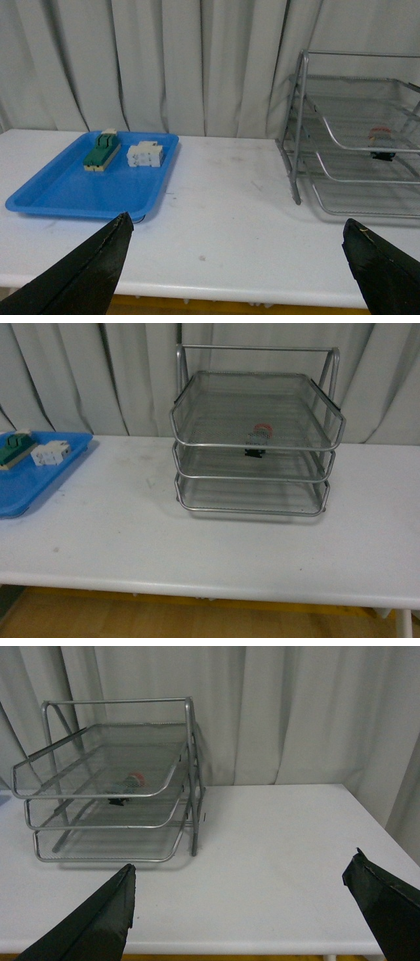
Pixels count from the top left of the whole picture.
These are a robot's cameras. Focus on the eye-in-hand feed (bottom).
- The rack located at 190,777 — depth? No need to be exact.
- Approx. 48 centimetres
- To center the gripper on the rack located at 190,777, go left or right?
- Left
